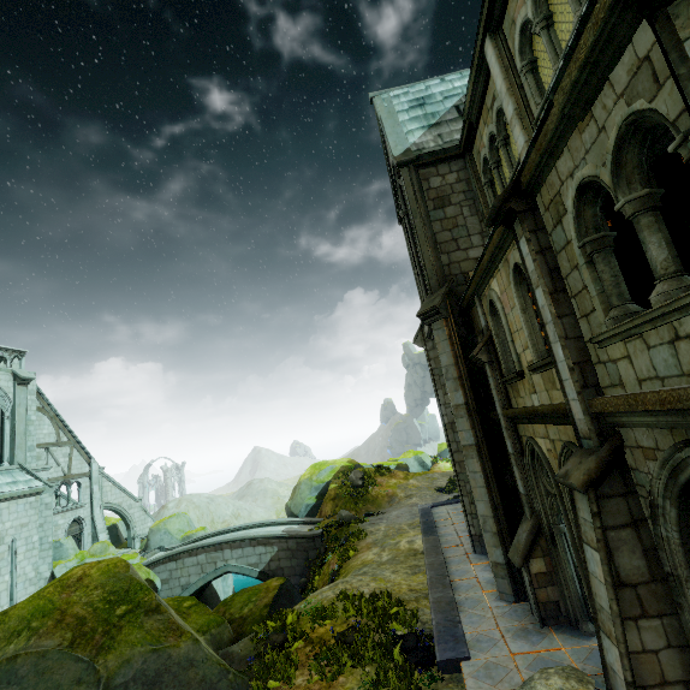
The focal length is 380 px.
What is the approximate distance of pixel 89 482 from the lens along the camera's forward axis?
29.6 meters

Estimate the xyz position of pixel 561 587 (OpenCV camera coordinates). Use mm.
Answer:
(5018, 5579, 8839)

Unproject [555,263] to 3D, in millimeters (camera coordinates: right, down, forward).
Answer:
(3161, -1215, 5667)

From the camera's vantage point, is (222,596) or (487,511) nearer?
(487,511)

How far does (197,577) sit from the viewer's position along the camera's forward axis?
23384 millimetres

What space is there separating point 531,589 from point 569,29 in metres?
18.3

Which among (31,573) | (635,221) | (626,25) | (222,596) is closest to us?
(626,25)

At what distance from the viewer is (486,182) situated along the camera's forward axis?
12.2 m

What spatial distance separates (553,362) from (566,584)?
624 cm

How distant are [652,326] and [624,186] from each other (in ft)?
4.92

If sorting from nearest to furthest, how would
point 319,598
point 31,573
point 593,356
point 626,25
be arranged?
point 626,25 < point 593,356 < point 319,598 < point 31,573

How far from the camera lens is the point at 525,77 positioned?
27.1 ft

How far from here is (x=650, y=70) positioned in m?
3.24

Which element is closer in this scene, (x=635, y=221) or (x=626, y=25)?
(x=626, y=25)

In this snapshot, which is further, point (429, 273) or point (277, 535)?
point (277, 535)

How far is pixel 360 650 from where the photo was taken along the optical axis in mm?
9293

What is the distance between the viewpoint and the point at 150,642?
9155 mm

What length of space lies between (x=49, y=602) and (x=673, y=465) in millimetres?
13360

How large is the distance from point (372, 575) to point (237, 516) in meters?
55.2

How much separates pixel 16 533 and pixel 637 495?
26.0 m

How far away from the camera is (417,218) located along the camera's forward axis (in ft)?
43.8

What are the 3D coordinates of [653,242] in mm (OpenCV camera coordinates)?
(3147, -1048, 3841)

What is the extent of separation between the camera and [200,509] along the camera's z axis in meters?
61.0
